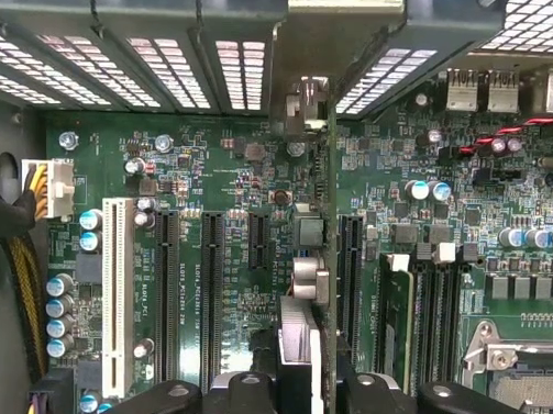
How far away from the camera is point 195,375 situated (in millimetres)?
195

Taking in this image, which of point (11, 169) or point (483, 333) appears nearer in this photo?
point (11, 169)

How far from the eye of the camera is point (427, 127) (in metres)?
0.198

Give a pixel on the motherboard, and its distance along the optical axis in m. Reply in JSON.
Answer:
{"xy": [243, 237], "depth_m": 0.195}

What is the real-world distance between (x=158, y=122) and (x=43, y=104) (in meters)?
0.047

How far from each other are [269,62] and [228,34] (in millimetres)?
21

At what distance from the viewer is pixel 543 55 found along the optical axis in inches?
6.40

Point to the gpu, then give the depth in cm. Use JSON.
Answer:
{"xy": [329, 282], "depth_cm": 12.2}

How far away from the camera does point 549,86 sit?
6.78 inches

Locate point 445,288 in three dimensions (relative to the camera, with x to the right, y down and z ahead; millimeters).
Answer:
(77, 37, 196)

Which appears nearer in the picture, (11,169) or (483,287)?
(11,169)

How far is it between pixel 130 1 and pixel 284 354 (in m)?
0.093

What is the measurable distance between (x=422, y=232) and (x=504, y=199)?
0.136 feet

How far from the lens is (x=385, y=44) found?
99 millimetres

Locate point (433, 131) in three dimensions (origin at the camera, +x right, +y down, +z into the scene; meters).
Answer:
(0.068, -0.033, 0.187)

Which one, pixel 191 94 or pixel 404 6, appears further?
pixel 191 94

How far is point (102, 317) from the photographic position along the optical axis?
180 mm

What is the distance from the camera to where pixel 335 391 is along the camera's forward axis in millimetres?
112

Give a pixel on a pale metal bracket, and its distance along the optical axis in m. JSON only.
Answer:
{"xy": [345, 29], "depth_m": 0.093}

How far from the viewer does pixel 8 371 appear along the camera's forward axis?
175 millimetres
